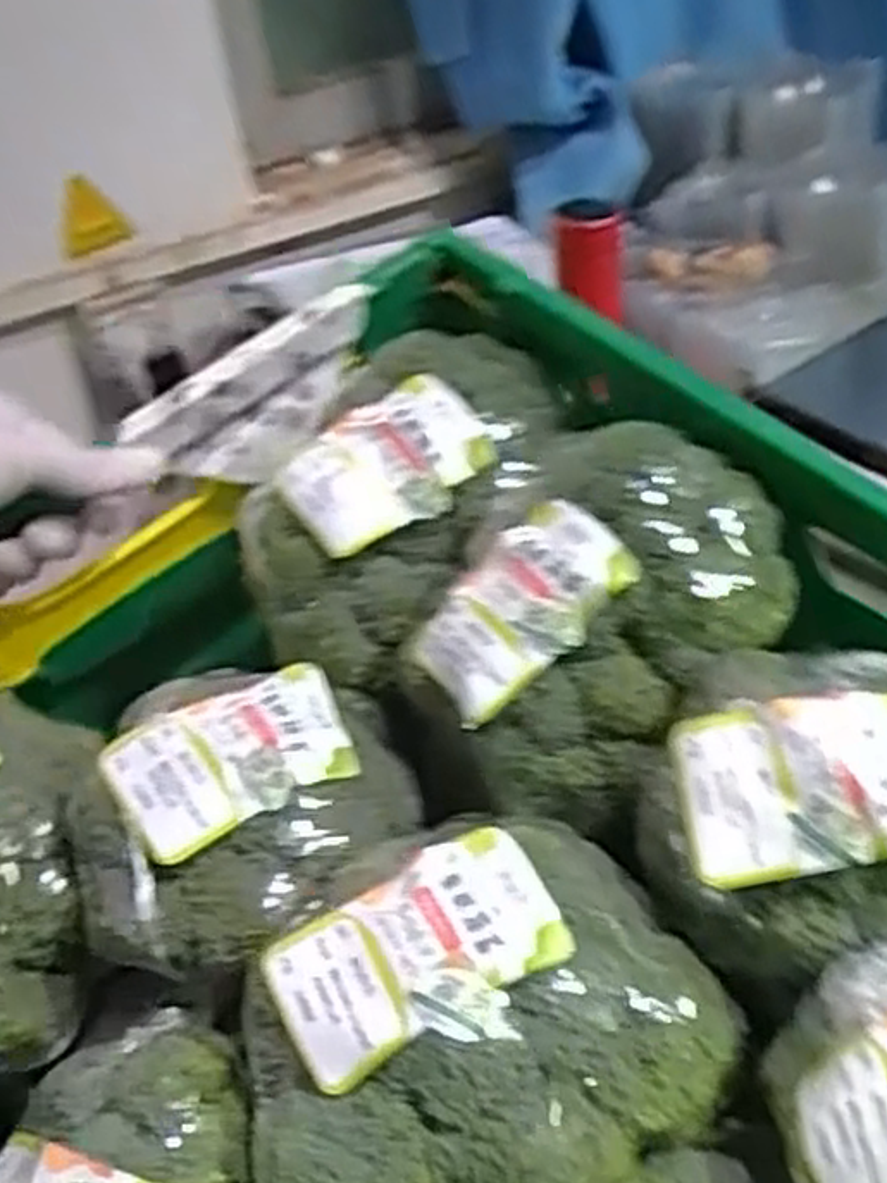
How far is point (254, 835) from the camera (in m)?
0.377
